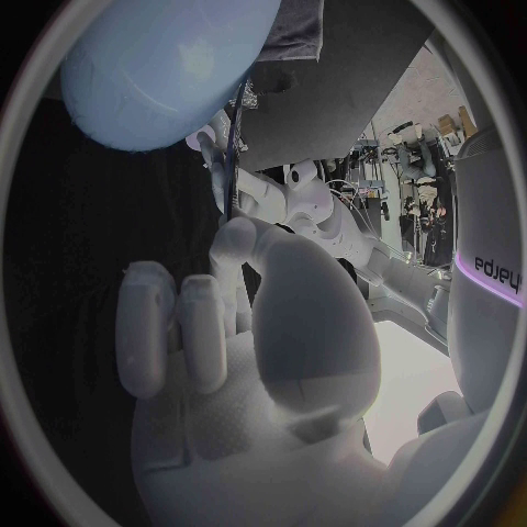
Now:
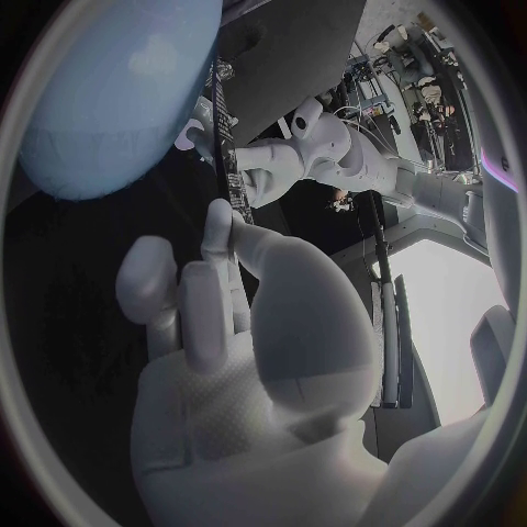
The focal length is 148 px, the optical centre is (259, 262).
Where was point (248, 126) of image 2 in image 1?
[255, 158]
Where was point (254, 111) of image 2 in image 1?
[264, 147]
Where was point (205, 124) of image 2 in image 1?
[218, 137]
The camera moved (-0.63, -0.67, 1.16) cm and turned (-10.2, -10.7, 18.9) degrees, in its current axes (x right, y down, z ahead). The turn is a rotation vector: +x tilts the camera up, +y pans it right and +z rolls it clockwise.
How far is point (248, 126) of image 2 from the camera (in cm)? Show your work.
Match in image 1: (255, 158)
Lens distortion: too large to triangulate
Depth by eye ≈ 45.9 cm
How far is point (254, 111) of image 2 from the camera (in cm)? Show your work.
Match in image 1: (264, 147)
Lens distortion: too large to triangulate
Depth by eye ≈ 38.7 cm
